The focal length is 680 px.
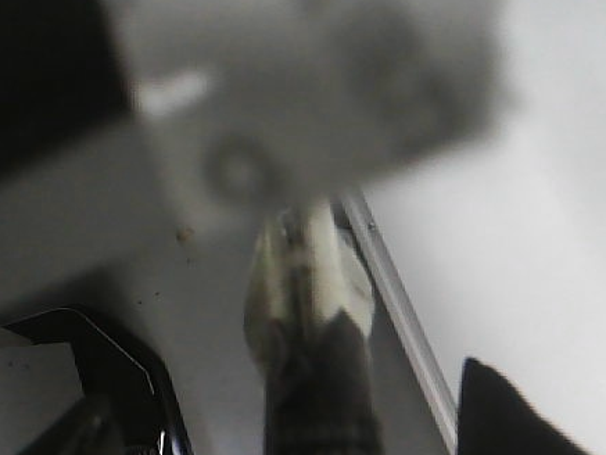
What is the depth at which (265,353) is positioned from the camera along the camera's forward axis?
13.3 cm

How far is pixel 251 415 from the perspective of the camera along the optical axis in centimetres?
99.5

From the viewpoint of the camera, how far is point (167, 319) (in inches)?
40.52

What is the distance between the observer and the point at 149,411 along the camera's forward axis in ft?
2.94

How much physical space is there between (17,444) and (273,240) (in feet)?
1.94

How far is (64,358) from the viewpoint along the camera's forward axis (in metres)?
0.81

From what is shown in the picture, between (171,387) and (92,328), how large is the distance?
6.28 inches

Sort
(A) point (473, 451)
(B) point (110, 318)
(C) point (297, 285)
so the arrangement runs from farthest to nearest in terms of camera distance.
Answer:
(B) point (110, 318), (C) point (297, 285), (A) point (473, 451)

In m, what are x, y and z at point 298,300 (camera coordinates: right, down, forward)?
(-0.001, 0.015, 0.136)

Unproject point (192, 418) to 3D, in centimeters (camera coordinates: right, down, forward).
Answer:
(-16.3, 27.9, 98.8)

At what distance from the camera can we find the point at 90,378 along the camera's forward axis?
867 millimetres

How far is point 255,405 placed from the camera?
1.00 m

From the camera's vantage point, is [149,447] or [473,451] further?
[149,447]

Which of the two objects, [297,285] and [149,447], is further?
[149,447]

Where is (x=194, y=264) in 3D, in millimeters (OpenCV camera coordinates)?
(-169, 57, 1059)

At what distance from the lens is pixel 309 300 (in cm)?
13.6

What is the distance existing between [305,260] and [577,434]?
0.819ft

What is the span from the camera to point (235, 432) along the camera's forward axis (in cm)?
98.7

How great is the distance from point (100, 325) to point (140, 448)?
0.601 feet

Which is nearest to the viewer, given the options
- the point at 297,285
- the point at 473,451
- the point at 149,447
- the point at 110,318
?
the point at 473,451

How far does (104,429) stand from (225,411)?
93.0 centimetres

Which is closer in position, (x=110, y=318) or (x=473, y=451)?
(x=473, y=451)

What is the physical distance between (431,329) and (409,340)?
0.01m
